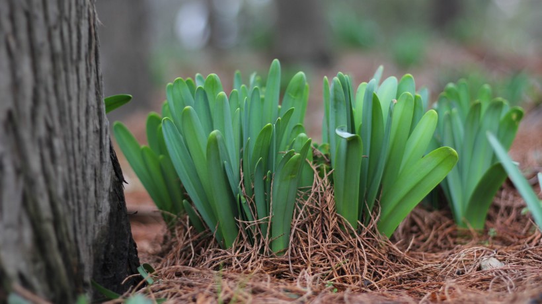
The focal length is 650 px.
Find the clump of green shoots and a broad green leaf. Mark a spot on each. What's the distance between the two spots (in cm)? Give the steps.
Clump of green shoots: pixel (233, 147), depth ≈ 76.8 cm
Broad green leaf: pixel (366, 139), depth ≈ 77.6 cm
Gap in the image plane ≈ 15.9 cm
Depth gap = 77.6 - 76.8 = 0.8 cm
Straight-line distance = sqrt(gap in the image plane^2 + depth gap^2) = sqrt(15.9^2 + 0.8^2) = 15.9 cm
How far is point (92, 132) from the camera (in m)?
0.68
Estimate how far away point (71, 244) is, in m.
0.65
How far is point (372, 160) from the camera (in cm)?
79.1
